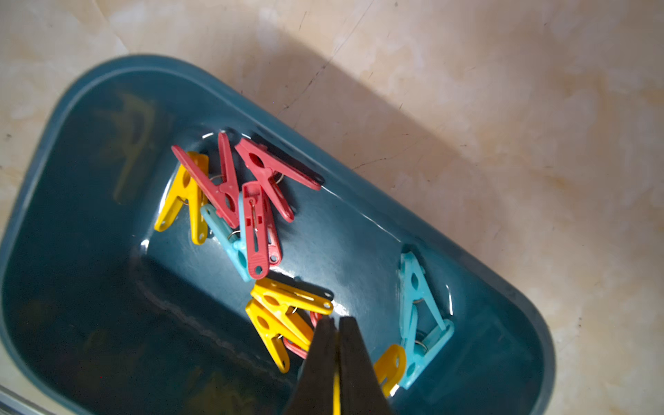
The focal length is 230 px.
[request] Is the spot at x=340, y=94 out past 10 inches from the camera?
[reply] No.
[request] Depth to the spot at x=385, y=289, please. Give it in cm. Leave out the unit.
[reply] 16.8
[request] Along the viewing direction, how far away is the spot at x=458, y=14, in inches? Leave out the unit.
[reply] 5.7
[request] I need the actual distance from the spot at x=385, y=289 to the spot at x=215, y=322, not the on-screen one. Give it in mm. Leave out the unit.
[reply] 128
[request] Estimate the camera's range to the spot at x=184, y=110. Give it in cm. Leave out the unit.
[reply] 12.7
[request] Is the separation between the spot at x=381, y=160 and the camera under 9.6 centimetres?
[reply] No.
